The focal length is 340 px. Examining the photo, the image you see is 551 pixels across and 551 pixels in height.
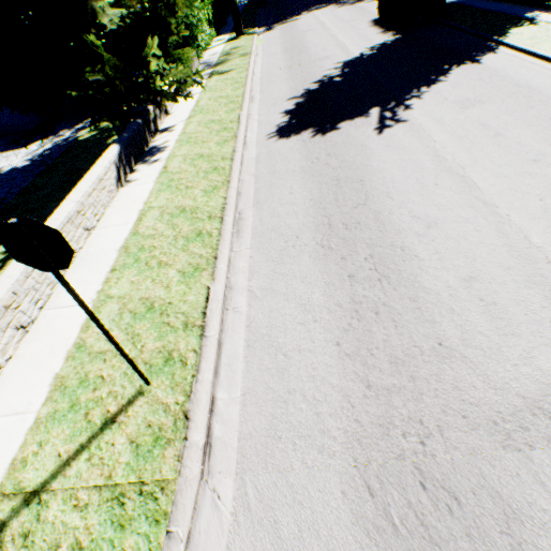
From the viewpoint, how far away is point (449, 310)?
4171 mm

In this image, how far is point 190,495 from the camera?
312 centimetres

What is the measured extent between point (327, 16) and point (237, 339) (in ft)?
88.9

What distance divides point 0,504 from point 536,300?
6138 mm

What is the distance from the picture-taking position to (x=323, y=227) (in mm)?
5897

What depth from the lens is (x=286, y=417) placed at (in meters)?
3.60

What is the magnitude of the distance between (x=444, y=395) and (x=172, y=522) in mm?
2801

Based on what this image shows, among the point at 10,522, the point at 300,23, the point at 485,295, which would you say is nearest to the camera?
the point at 10,522

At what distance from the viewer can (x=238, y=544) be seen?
2878 millimetres

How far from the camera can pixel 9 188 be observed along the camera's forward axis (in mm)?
10272

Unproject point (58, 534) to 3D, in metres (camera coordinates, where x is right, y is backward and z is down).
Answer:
(-1.95, -3.09, 2.32)

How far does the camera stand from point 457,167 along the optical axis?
21.3 feet

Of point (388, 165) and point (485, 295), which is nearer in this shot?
point (485, 295)

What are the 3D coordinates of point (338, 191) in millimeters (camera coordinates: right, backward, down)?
(1219, -6667, -1639)

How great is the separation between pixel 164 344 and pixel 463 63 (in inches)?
490

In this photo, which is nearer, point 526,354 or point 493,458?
point 493,458

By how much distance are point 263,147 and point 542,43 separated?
31.3ft

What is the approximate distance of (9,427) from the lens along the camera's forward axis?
158 inches

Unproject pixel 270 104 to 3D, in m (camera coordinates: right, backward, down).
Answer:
(-0.17, -11.54, -5.77)

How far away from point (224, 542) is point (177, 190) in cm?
669

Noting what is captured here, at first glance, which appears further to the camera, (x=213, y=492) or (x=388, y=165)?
(x=388, y=165)

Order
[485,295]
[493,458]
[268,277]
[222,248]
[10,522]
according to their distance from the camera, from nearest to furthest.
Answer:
[493,458]
[10,522]
[485,295]
[268,277]
[222,248]

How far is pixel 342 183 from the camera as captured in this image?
6.84 meters
